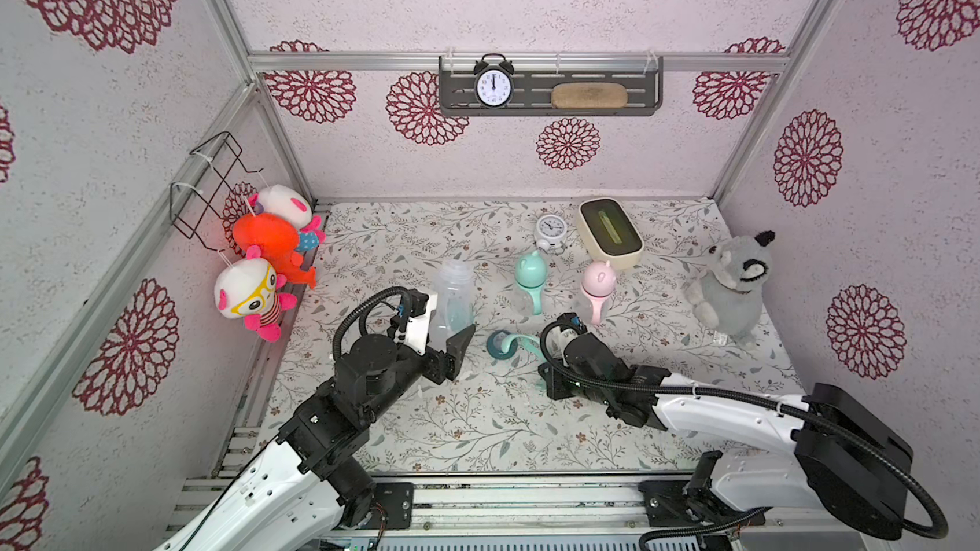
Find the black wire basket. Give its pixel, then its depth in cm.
(188, 206), 73.7 cm
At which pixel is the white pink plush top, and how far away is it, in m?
(275, 199), 0.954 m
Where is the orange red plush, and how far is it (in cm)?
(271, 233), 90.5 cm
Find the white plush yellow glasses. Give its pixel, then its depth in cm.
(248, 288), 81.2 cm
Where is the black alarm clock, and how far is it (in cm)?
(494, 86), 91.6 cm
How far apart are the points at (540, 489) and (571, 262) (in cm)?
52.2
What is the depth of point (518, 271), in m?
0.881
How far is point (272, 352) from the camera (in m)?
0.967
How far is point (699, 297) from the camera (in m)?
0.971
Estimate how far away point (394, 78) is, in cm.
99.4
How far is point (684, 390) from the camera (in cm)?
57.5
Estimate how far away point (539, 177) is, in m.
1.230
